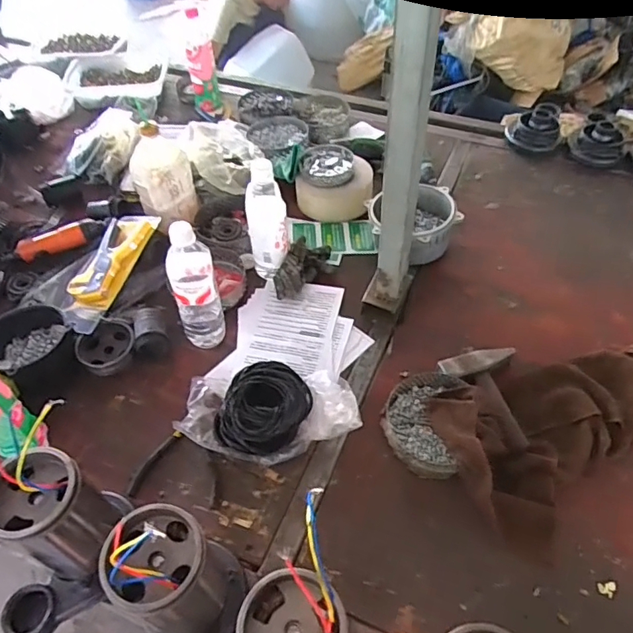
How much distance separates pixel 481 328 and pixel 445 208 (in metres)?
0.230

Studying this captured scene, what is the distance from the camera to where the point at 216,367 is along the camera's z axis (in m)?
0.824

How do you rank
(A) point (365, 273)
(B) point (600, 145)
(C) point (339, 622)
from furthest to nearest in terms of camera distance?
(B) point (600, 145), (A) point (365, 273), (C) point (339, 622)

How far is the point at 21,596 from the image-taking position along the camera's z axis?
1.931 feet

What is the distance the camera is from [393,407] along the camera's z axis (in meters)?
0.749

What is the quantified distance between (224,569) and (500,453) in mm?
378

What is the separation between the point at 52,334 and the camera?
837 mm

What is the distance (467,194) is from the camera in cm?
108.8

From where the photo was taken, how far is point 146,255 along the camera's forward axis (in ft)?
3.007

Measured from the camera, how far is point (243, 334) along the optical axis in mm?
864

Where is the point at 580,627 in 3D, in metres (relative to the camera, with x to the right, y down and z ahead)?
(0.296, 0.349, 0.584)

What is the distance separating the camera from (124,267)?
0.897 m

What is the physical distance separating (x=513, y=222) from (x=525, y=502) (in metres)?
0.557

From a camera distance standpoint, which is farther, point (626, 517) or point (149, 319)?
point (149, 319)

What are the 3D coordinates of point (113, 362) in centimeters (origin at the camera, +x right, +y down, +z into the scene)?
(-32.1, 7.3, 82.7)

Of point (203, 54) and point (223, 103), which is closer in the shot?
point (203, 54)

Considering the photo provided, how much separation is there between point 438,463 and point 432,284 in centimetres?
35.3

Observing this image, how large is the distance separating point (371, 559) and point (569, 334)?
49.6 centimetres

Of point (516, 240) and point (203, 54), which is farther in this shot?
point (203, 54)

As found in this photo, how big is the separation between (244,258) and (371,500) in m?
0.480

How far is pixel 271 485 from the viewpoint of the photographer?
0.698m

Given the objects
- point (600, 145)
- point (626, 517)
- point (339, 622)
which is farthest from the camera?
point (600, 145)

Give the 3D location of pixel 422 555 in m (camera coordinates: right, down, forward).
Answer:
(0.131, 0.295, 0.642)
